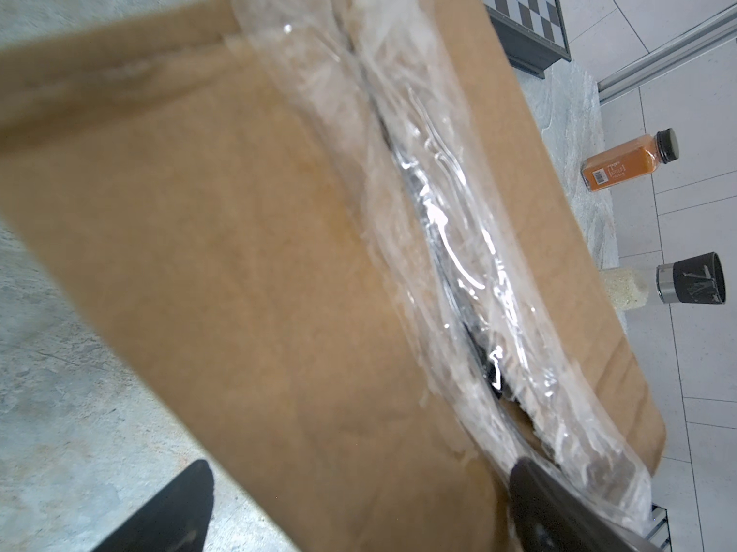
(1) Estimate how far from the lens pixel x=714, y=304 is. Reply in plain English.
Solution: The camera is 41.4 centimetres from pixel x=714, y=304.
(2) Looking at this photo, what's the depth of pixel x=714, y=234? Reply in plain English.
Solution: Roughly 55.2 centimetres.
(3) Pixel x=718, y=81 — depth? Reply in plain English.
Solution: About 56.9 centimetres from the camera.
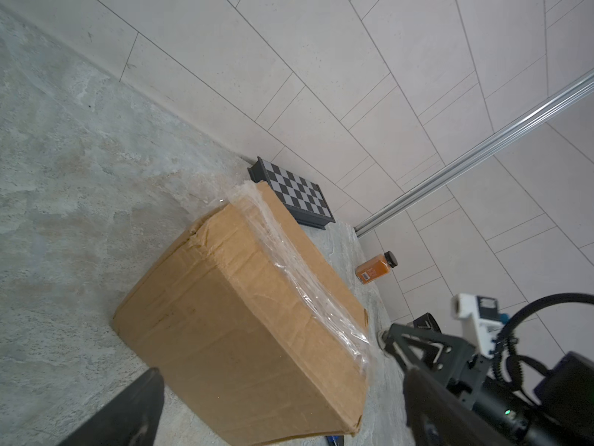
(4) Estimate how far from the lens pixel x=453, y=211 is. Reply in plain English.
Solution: The camera is 78.2 centimetres from pixel x=453, y=211.
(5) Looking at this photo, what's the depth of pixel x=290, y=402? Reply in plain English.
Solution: Roughly 17.8 centimetres.
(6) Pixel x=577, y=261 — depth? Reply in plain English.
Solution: About 58.7 centimetres from the camera.
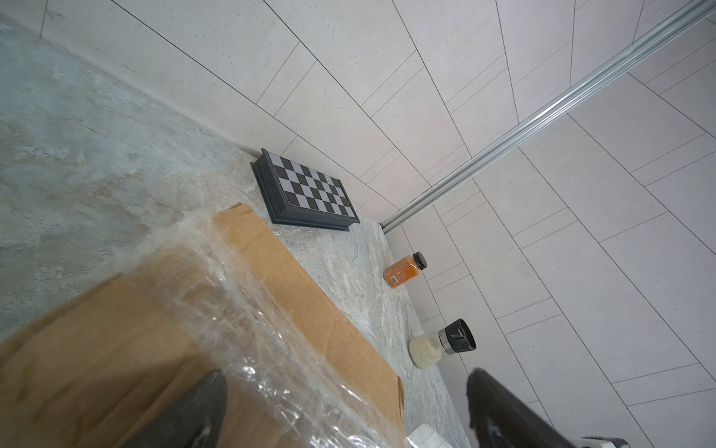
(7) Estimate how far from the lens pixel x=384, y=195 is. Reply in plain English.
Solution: The camera is 77.1 centimetres from pixel x=384, y=195.
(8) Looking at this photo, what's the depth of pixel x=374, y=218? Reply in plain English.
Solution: Roughly 85.7 centimetres.
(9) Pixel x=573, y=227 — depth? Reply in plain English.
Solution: About 59.0 centimetres from the camera.
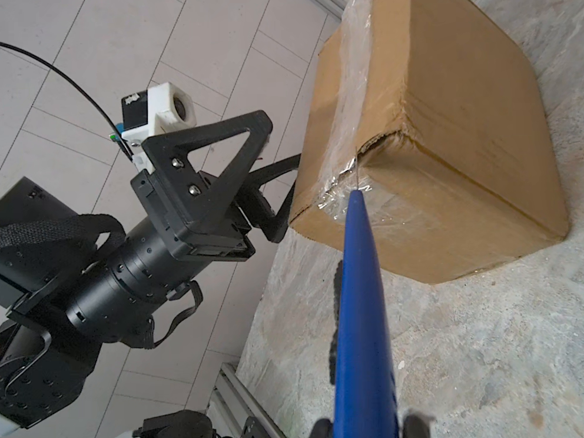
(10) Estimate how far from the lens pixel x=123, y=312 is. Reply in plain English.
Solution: The camera is 32.4 centimetres from pixel x=123, y=312.
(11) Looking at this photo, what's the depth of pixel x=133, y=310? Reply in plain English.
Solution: Roughly 32.6 centimetres.
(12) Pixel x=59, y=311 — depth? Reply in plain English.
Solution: About 32.3 centimetres from the camera.
